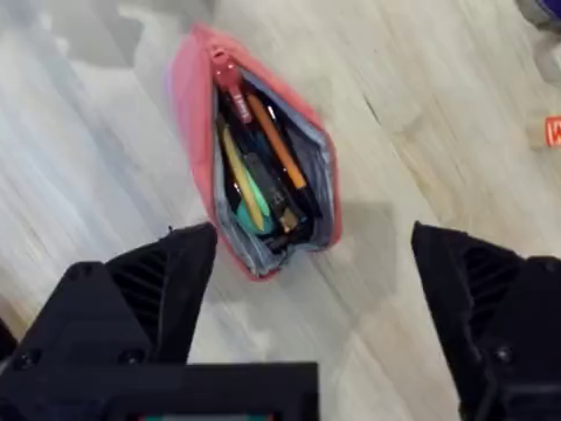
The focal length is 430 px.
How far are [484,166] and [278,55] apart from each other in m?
0.245

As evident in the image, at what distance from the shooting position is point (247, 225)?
38.7 centimetres

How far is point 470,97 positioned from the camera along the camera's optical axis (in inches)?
17.24

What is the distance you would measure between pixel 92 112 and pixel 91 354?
35.2 centimetres

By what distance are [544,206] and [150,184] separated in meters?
0.415

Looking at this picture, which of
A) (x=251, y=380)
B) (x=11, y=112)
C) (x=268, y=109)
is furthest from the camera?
(x=11, y=112)

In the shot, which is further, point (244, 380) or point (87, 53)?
point (87, 53)

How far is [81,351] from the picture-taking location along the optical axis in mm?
115

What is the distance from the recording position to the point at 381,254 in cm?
44.1

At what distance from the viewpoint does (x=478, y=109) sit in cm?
43.9

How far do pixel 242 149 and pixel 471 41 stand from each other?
268mm

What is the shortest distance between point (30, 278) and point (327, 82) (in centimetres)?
34.2

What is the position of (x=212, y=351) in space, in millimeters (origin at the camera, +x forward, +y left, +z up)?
(436, 68, -141)

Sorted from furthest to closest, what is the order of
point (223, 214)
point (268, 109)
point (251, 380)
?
1. point (268, 109)
2. point (223, 214)
3. point (251, 380)

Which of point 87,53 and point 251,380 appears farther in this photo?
point 87,53

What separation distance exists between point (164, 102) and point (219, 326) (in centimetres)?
22.7

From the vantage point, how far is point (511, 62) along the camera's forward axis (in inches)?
17.26

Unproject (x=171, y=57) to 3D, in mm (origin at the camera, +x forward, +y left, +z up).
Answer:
(416, 104, 146)

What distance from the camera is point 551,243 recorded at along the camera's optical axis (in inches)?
17.83

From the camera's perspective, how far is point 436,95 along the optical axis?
43.5cm

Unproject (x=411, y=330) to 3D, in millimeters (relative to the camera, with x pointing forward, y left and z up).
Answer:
(448, -140, -128)

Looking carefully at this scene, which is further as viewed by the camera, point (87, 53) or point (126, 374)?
point (87, 53)

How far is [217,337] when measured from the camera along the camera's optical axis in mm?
436
